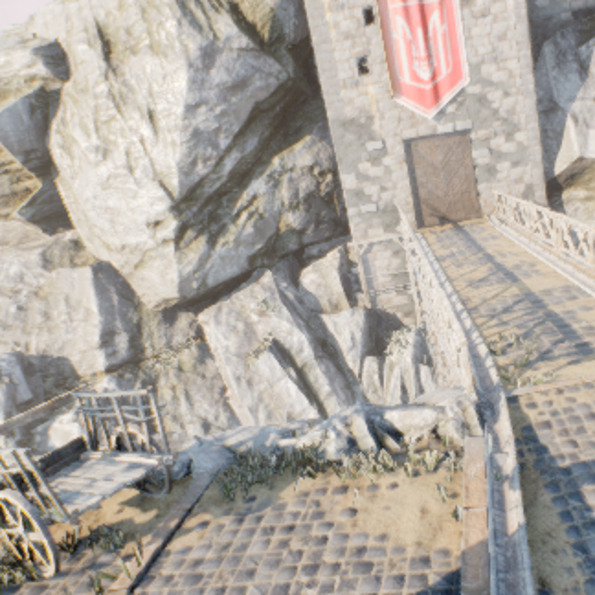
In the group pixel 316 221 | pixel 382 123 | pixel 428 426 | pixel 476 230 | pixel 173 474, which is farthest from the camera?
pixel 316 221

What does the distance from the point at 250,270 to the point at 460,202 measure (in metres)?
10.3

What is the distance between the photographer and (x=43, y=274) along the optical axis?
30516 mm

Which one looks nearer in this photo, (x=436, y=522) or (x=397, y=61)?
(x=436, y=522)

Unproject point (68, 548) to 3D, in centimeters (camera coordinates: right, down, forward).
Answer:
(-284, 323, 818)

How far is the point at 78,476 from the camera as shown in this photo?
336 inches

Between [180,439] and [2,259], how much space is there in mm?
24406

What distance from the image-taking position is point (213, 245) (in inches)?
1076

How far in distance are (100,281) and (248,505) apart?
22690 mm

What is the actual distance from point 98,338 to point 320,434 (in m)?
20.7

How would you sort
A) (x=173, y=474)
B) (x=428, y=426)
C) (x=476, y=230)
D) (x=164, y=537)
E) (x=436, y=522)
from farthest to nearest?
(x=476, y=230) > (x=173, y=474) > (x=428, y=426) > (x=164, y=537) > (x=436, y=522)

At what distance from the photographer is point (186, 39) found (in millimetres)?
25970

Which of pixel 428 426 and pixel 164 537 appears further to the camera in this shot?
pixel 428 426

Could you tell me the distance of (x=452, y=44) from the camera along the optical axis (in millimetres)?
24171

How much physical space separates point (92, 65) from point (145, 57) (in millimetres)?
2929

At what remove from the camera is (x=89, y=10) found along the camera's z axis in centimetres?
2919

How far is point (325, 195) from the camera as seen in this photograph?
1103 inches

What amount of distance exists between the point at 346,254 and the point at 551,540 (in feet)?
74.8

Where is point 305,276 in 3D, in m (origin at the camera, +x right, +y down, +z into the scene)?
(0.59, -0.98, 28.38)

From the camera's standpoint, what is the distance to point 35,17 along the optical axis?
31.8 m

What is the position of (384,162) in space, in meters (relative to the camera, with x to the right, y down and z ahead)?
(3.99, -5.95, 25.85)

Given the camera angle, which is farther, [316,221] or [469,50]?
[316,221]

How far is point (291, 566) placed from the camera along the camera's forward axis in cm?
669
